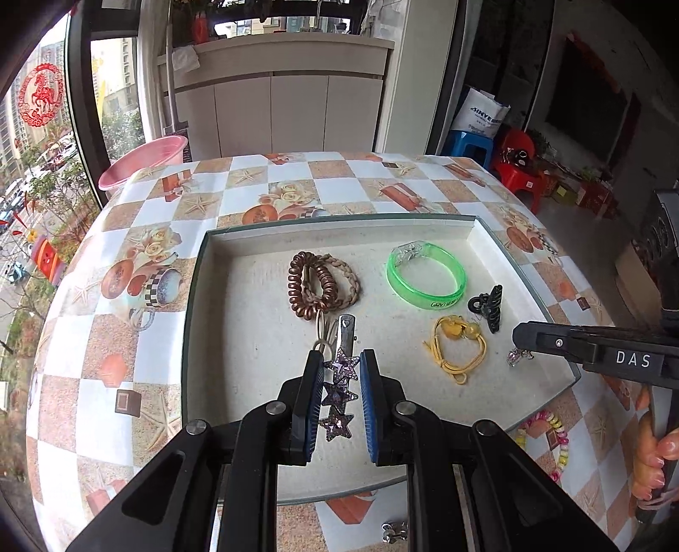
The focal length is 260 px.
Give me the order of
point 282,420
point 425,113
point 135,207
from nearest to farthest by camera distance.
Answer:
point 282,420 → point 135,207 → point 425,113

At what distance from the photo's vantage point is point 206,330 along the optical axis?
0.571ft

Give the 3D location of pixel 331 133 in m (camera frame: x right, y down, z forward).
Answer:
(-0.062, -0.861, 1.258)

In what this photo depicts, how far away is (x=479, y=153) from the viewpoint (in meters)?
1.391

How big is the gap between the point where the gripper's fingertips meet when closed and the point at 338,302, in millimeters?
76

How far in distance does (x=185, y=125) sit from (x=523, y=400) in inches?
59.25

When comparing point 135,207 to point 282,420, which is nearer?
point 282,420

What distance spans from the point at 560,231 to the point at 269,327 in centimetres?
234.9

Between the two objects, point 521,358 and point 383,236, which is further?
point 383,236

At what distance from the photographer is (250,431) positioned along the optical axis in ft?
0.218

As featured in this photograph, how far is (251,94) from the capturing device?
0.966 m

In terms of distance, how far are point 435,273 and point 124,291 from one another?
30.5cm

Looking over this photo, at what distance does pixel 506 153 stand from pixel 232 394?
6.622ft

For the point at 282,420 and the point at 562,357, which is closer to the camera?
the point at 282,420

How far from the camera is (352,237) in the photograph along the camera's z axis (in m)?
0.249

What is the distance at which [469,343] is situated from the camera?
0.641ft

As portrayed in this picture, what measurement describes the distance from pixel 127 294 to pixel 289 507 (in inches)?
8.88

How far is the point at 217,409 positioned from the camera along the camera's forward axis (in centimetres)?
14.6

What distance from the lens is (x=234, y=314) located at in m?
0.195

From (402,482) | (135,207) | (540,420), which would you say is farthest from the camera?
(135,207)

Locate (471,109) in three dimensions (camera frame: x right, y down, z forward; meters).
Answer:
(0.754, -1.057, 1.119)

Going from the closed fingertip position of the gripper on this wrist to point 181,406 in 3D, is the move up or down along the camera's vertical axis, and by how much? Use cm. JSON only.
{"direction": "down", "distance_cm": 2.9}

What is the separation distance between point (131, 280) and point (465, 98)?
170.6cm

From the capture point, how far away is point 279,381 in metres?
0.166

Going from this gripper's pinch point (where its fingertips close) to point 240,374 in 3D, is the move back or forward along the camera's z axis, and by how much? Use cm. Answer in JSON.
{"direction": "forward", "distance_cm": 3.5}

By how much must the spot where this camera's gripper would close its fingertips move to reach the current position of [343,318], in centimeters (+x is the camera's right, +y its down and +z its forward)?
(0.1, -2.0, 0.5)

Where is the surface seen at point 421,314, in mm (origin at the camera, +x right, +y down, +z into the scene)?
(65, 19, 210)
